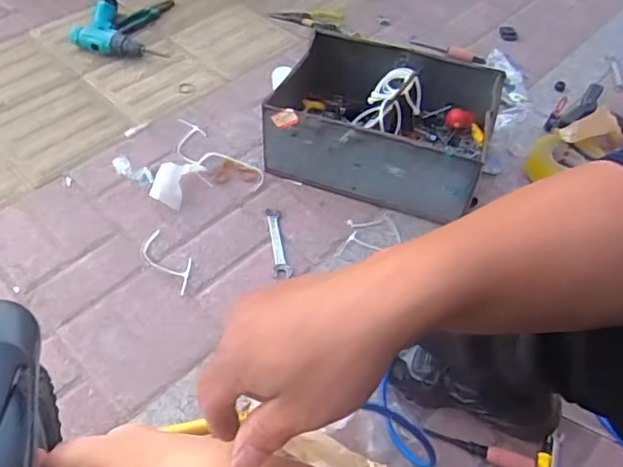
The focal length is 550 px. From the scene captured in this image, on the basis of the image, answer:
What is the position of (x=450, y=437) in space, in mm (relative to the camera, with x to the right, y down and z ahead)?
(203, 298, 811)

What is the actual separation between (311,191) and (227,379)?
2.637 feet

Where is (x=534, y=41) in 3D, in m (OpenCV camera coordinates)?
(0.572, -0.492, 1.435)

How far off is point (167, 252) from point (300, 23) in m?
0.757

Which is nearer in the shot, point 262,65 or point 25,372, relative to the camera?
point 25,372

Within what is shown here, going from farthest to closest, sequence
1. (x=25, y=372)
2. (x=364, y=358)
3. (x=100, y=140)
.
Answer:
(x=100, y=140) > (x=25, y=372) > (x=364, y=358)

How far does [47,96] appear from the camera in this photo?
1218 mm

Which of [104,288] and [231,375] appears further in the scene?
[104,288]

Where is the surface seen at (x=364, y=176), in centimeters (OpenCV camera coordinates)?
(9.7, -10.4, 101.4)

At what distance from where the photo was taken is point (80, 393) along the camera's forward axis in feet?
2.674

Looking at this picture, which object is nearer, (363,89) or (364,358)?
(364,358)

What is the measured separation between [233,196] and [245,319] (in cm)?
79.0

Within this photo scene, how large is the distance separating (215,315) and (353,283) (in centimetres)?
63.3

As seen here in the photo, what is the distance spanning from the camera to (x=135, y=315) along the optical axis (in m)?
0.899

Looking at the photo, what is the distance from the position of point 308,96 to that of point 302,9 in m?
0.346

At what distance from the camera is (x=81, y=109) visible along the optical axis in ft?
3.895

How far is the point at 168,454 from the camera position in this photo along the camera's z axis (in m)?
0.366

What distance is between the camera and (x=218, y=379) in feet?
0.993

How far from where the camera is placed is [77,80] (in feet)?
4.119

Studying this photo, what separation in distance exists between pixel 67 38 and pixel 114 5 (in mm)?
173

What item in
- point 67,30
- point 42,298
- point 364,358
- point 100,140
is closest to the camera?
point 364,358

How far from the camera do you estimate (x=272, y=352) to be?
0.284 m

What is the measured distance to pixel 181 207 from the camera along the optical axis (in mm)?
1033
